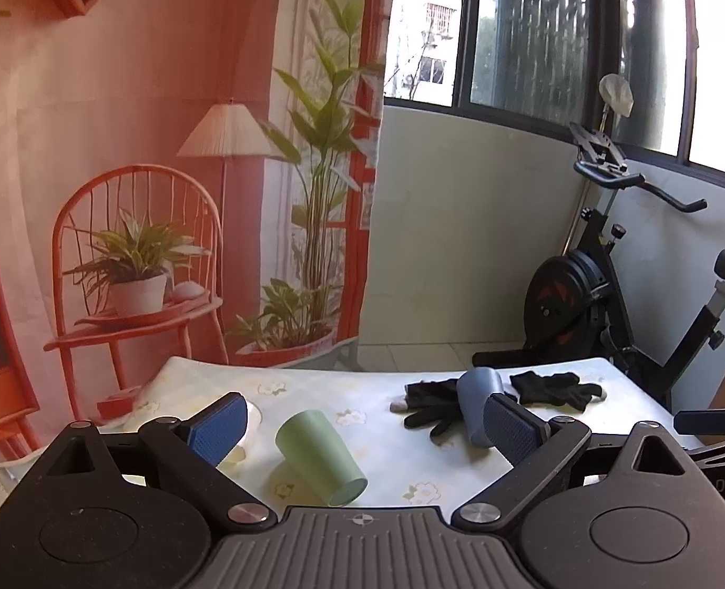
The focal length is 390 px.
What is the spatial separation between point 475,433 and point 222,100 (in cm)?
77.6

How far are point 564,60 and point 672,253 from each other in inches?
40.38

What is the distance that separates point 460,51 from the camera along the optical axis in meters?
1.30

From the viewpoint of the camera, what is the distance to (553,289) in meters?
1.37

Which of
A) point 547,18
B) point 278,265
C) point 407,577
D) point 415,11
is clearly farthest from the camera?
point 547,18

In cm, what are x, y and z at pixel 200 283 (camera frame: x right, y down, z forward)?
(-37.4, -2.6, 85.0)

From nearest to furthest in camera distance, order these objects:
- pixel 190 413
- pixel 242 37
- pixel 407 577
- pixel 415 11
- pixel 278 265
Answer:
1. pixel 407 577
2. pixel 190 413
3. pixel 242 37
4. pixel 278 265
5. pixel 415 11

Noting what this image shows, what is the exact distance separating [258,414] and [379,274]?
3.555ft

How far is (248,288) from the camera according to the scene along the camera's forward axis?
95.7cm

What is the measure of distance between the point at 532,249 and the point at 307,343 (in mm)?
1047

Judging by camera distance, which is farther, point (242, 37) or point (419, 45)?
point (419, 45)

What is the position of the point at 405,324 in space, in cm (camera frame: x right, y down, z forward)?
(17.5, 12.5, 160.2)

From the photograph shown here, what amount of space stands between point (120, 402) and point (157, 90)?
69.5 cm

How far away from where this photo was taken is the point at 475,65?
1340mm

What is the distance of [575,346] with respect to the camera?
4.048ft

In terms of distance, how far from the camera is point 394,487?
0.41 m

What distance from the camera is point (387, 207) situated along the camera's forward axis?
1.40m

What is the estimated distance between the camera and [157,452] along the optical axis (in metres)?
0.08

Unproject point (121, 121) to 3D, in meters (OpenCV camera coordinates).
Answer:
(-0.455, -0.331, 0.585)

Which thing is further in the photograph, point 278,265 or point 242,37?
point 278,265

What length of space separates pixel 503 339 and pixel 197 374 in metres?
1.47

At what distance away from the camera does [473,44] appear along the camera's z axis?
1.29 metres

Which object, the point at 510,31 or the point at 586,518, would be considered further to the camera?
the point at 510,31
